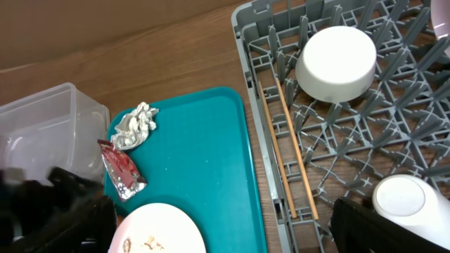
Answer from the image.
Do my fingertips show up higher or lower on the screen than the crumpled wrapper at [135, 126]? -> lower
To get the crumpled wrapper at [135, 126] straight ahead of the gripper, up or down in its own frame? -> down
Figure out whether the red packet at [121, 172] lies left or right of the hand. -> left
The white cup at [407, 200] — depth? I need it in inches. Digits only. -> 9.2
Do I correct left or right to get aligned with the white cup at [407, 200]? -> right
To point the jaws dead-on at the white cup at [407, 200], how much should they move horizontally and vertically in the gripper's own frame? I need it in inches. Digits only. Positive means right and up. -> [+7.5, -3.8]
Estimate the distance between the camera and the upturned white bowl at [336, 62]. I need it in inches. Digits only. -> 12.8
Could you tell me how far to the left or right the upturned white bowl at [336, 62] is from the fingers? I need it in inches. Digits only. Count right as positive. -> +6.3
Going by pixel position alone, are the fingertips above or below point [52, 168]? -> below
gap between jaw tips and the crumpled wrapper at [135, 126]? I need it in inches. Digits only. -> 16.1
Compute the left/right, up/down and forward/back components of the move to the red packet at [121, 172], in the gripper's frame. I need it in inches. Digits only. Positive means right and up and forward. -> [-7.8, -7.6, +11.3]
